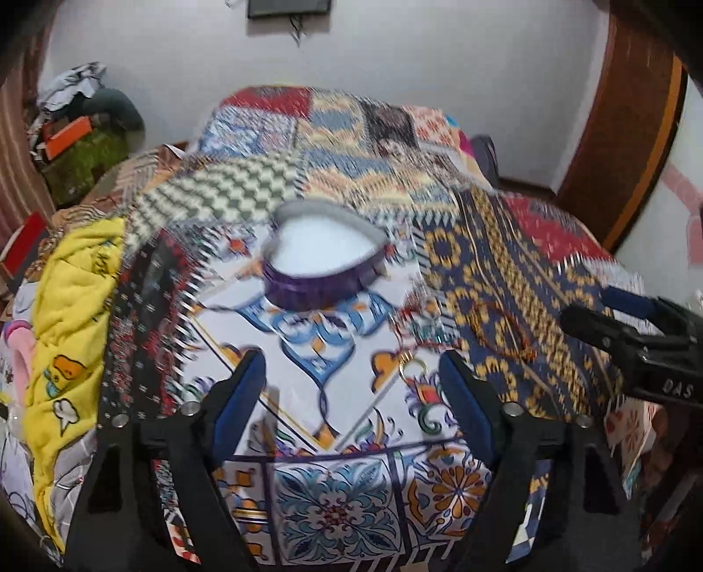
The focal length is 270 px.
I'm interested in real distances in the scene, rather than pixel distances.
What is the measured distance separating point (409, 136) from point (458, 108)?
3.437 ft

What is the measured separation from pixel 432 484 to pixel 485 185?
67.0 cm

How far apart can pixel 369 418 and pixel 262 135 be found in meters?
0.609

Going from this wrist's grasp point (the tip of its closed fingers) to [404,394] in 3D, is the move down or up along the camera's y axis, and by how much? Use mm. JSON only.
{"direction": "down", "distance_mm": 35}

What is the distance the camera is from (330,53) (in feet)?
3.265

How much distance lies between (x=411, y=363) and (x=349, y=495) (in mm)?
96

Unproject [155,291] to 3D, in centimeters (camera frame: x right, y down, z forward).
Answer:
(-17.8, 0.7, 19.7)

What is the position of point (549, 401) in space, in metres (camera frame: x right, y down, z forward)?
(0.146, 0.087, 0.147)

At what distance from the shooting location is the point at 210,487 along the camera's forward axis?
0.139 feet

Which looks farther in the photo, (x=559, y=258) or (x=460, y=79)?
(x=460, y=79)

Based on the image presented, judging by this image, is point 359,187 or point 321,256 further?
point 359,187

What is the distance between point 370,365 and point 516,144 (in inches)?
79.07

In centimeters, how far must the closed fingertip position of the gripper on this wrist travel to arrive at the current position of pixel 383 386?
4.6

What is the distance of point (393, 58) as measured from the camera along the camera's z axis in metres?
1.040

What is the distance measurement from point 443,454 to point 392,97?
1.585 m

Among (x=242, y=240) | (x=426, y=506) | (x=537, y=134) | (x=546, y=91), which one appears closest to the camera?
(x=426, y=506)

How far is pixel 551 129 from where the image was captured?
4.339 ft

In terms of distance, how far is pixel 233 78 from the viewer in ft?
3.297

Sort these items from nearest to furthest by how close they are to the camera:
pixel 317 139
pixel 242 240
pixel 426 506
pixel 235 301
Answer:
pixel 426 506 < pixel 235 301 < pixel 242 240 < pixel 317 139

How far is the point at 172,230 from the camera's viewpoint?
0.223 m

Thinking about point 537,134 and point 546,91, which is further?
point 537,134

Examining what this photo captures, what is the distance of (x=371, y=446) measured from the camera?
5.06 inches

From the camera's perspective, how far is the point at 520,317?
218 mm

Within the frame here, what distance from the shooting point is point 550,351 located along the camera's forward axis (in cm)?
18.3

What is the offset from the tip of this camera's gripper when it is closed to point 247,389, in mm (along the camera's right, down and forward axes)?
(-39, 4, -41)

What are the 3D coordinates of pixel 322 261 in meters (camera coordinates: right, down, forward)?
(-0.022, -0.017, 0.197)

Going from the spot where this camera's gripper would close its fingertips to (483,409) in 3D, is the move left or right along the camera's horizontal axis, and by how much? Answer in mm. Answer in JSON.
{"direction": "right", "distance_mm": 42}
